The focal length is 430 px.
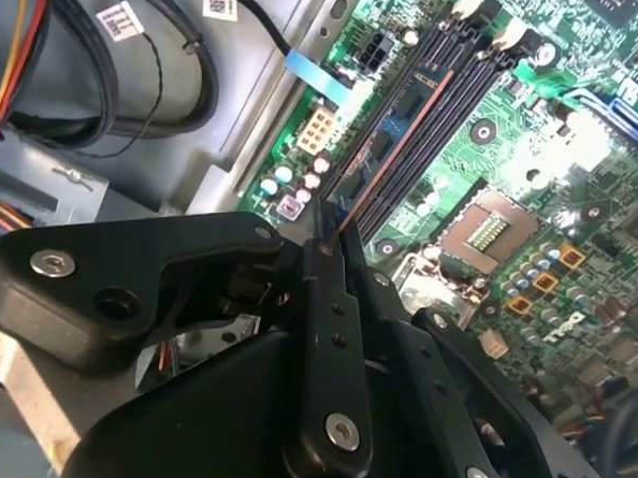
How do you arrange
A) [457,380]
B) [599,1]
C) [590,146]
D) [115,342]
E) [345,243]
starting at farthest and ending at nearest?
1. [590,146]
2. [599,1]
3. [345,243]
4. [457,380]
5. [115,342]

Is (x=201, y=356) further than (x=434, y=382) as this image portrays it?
Yes

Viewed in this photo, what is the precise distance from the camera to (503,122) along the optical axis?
19.6 cm

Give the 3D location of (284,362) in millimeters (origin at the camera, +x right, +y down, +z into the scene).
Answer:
(-7, 24, 81)

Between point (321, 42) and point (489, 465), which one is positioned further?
point (321, 42)

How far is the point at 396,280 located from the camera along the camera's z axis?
0.229 m

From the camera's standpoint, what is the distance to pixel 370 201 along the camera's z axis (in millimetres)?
210

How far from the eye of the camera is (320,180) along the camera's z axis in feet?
0.669

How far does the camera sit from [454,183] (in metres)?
0.210

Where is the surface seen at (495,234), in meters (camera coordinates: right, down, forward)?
(0.092, -0.002, 0.223)

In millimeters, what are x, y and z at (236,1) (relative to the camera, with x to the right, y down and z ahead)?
(-36, -104, 184)

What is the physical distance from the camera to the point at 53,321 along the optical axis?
6.2cm

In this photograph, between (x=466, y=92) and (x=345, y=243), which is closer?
(x=345, y=243)

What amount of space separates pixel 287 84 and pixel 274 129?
2.2 centimetres

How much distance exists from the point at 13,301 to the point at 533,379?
0.290 m

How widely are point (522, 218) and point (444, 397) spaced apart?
16.4cm

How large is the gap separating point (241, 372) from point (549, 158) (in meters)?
0.189

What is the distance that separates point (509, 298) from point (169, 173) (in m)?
0.199

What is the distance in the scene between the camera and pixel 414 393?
0.079m

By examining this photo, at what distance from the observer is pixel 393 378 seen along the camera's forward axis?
86 mm

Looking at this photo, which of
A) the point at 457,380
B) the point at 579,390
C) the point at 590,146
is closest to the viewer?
the point at 457,380

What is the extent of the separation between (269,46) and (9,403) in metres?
0.173

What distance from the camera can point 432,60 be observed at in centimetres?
17.9
